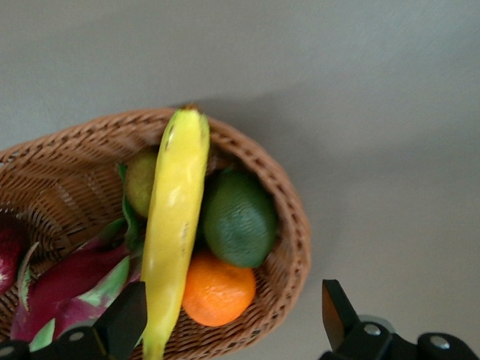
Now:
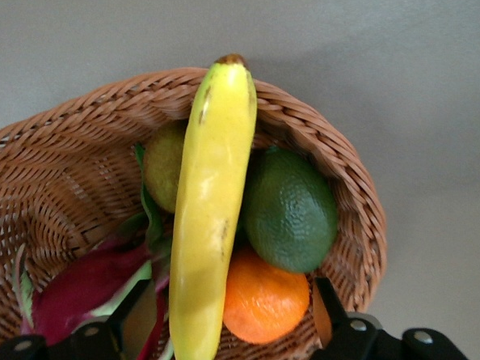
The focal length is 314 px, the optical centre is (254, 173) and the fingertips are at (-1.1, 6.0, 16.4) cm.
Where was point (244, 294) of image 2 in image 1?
[200, 283]
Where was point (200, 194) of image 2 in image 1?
[166, 203]
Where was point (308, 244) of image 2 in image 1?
[249, 244]
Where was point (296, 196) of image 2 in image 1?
[241, 206]
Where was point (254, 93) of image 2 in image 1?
[206, 130]
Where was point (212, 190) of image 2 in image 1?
[175, 200]
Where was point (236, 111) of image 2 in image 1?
[192, 143]
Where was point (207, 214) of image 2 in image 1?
[171, 218]
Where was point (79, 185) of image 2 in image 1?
[69, 194]
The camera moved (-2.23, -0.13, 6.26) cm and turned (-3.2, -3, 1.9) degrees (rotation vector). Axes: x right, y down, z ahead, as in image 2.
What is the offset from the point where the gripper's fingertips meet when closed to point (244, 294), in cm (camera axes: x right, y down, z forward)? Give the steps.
In image 1: (200, 283)
Lens distortion: small
Without the rotation = (200, 283) rotated by (3.2, 3, -1.9) degrees = (221, 264)
Disparity in y = 264 − 294 = -30 px
Pixels from centre = 264 − 173 = 91 px
Depth = (focal length × move down − pixels from centre × move ahead) ÷ disparity = (314 × (-0.13) − 91 × 6.26) ÷ (-30) = (-40.82 − 569.66) ÷ (-30) = -610.48 ÷ (-30) = 20.3 cm
Right of the camera = (x − centre x) × depth ÷ focal length = (244 − 254) × 20.3 ÷ 314 = -0.6 cm
Down from the camera = (y − centre y) × depth ÷ focal length = (294 − 173) × 20.3 ÷ 314 = 7.8 cm
Offset = (right, down, depth) − fingertips = (-0.6, 7.8, 20.3) − (-1.1, 6.0, 16.4) = (0.5, 1.8, 3.9) cm
Is that point where the fingertips would close? no
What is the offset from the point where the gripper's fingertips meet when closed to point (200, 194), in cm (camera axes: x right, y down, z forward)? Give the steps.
In image 1: (166, 203)
Lens distortion: small
Without the rotation = (166, 203) rotated by (3.2, 3, -1.9) degrees = (185, 188)
Disparity in x = 185 − 200 = -15 px
Pixels from centre = 185 − 254 = -69 px
Depth = (focal length × move right − pixels from centre × move ahead) ÷ disparity = (314 × (-2.23) − (-69) × 6.26) ÷ (-15) = (-700.22 − (-431.94)) ÷ (-15) = -268.28 ÷ (-15) = 17.9 cm
Right of the camera = (x − centre x) × depth ÷ focal length = (200 − 254) × 17.9 ÷ 314 = -3.1 cm
Down from the camera = (y − centre y) × depth ÷ focal length = (194 − 173) × 17.9 ÷ 314 = 1.2 cm
Offset = (right, down, depth) − fingertips = (-3.1, 1.2, 17.9) − (-1.1, 6.0, 16.4) = (-2.0, -4.8, 1.5) cm
Is that point where the fingertips would close? no
